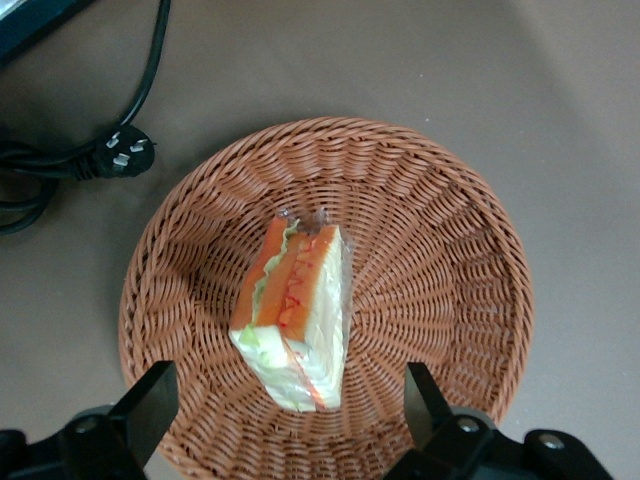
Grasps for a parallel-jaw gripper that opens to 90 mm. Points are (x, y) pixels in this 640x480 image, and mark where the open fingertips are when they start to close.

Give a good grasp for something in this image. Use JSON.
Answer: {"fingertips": [[201, 334], [353, 346]]}

